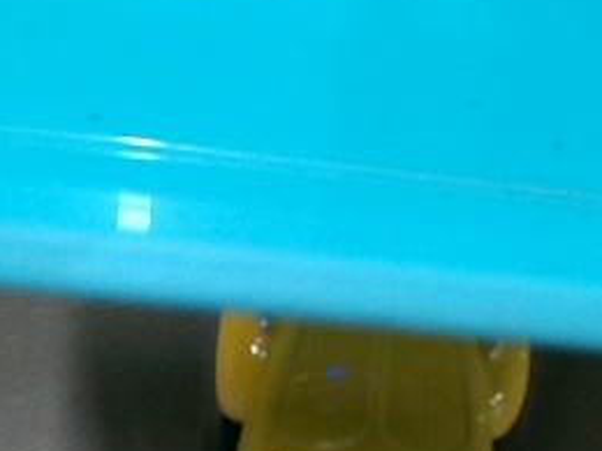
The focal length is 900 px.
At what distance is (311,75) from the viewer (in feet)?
0.514

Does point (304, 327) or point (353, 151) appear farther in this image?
point (353, 151)

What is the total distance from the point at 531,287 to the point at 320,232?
1.43 inches

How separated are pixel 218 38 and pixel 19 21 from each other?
0.033 metres

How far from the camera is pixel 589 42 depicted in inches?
6.13

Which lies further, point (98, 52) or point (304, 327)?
point (98, 52)

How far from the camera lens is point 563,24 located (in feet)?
0.510

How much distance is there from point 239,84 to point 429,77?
0.107 feet

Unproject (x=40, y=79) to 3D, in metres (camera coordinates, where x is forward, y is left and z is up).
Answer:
(0.158, 0.043, 0.024)

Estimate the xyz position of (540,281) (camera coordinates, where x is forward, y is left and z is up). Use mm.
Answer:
(88, -24, -6)

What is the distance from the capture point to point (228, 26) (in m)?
0.157

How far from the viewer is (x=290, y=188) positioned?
0.145 meters

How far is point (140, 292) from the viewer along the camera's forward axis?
3.19 inches

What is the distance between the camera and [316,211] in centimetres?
13.3

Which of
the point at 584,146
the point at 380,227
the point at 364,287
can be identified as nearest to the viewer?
the point at 364,287

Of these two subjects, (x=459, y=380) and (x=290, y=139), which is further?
(x=290, y=139)

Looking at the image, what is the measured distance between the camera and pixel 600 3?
155 mm

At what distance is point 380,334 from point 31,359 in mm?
71

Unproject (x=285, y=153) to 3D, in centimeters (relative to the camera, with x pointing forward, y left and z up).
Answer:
(15.7, 0.2, 1.2)

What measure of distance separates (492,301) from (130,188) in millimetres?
70

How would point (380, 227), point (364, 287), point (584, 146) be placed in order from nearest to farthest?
point (364, 287)
point (380, 227)
point (584, 146)

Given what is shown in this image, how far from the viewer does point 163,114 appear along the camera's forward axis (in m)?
0.158
